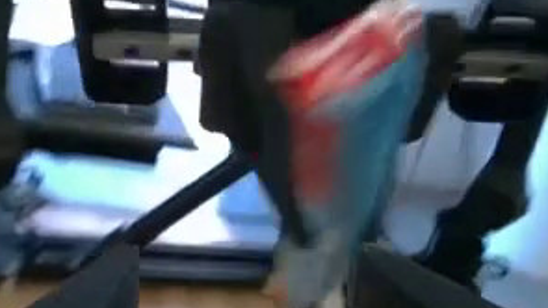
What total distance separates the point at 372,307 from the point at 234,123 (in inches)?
5.16

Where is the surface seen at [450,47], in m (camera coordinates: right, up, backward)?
(0.061, 0.037, -0.225)

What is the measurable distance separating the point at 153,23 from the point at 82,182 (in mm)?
646

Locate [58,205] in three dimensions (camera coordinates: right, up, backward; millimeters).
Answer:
(-275, -65, -734)

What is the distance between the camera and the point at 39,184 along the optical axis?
2.533 feet

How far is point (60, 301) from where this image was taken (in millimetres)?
77

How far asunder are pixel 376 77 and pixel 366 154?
0.025 metres

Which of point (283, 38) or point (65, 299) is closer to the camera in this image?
point (65, 299)

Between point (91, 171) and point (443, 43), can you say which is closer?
point (443, 43)

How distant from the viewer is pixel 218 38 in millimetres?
222

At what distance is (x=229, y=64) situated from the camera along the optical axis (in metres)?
0.218

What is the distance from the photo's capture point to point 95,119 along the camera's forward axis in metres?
0.872

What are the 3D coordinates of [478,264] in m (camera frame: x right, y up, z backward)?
(0.248, -0.138, -0.793)

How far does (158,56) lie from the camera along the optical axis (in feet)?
0.771

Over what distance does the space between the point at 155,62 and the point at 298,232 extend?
0.092 m

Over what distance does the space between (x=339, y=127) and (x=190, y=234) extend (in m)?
0.541

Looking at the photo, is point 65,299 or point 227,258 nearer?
point 65,299

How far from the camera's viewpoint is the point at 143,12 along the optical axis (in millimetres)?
219

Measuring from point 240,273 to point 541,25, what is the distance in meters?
0.494

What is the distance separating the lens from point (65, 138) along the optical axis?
83.9 centimetres

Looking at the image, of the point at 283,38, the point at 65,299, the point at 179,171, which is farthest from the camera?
the point at 179,171

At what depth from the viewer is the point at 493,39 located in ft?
0.792

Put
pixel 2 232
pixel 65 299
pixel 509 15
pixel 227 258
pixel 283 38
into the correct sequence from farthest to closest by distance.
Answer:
pixel 227 258
pixel 2 232
pixel 509 15
pixel 283 38
pixel 65 299
